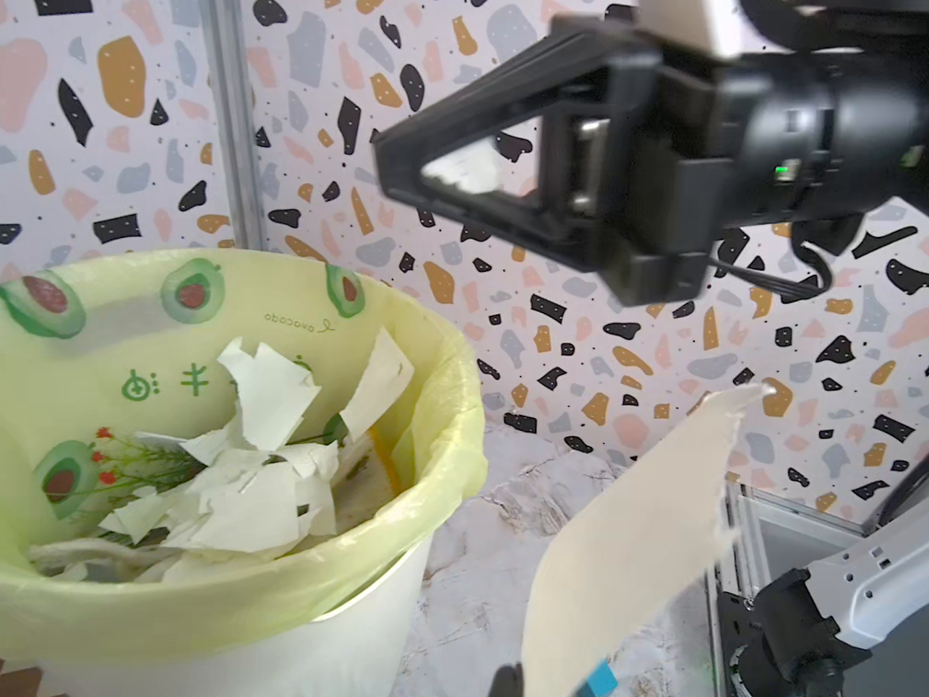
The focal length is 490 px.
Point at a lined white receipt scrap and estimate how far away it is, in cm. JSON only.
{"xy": [386, 377], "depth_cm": 34.9}
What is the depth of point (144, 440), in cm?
33.1
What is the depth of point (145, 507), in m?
0.316
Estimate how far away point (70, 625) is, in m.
0.167
